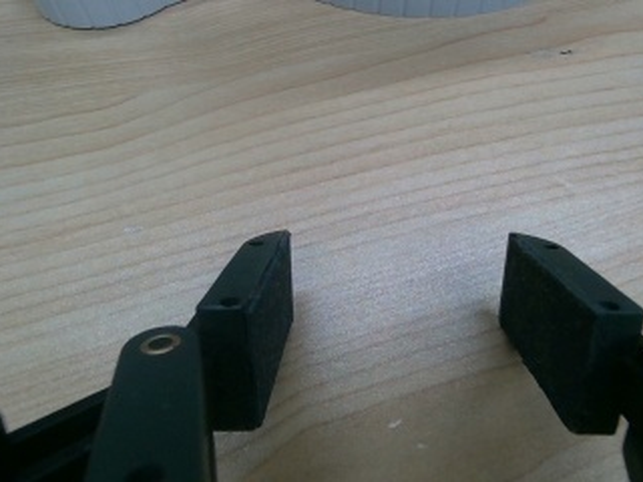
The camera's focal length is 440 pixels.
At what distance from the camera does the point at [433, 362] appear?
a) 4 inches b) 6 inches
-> a
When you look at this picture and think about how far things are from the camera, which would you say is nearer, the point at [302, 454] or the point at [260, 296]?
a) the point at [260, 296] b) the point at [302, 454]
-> a
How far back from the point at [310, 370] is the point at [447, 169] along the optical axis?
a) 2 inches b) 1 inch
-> b
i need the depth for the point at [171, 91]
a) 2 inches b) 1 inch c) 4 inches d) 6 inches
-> d
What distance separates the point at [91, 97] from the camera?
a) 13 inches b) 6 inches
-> b
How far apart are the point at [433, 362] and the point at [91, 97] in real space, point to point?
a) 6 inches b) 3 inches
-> a
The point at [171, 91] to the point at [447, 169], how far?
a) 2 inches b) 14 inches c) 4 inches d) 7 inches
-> c
